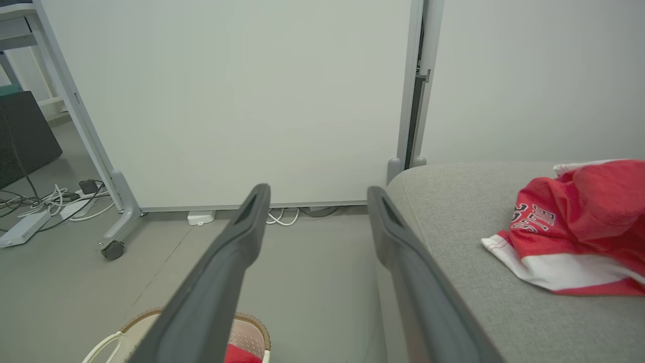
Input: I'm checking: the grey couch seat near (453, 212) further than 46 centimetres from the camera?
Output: No.
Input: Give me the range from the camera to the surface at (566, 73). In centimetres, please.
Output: 63
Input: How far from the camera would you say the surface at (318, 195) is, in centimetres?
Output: 86
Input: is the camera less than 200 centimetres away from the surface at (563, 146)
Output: Yes.
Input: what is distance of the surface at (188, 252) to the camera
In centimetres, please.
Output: 81
